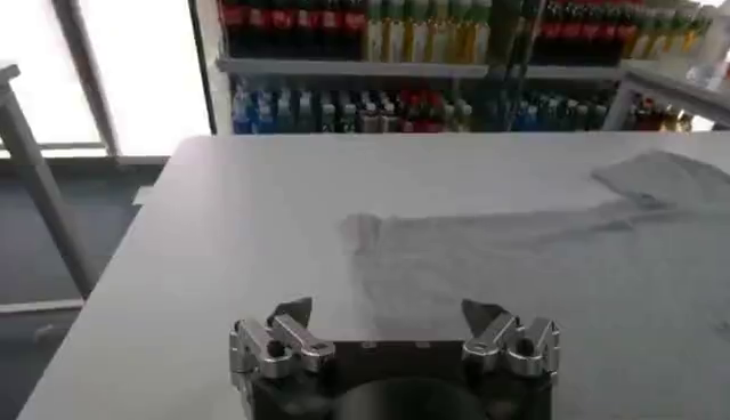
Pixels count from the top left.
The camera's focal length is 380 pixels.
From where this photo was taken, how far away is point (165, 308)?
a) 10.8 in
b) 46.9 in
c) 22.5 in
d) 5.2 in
a)
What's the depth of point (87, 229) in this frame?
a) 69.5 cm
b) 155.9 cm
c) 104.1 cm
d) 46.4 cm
b)
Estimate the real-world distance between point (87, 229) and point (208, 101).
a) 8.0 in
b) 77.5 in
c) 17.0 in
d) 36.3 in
d)
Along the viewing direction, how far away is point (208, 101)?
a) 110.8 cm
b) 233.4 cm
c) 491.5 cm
a)
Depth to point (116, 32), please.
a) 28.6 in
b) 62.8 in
b)
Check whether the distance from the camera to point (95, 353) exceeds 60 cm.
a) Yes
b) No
b)
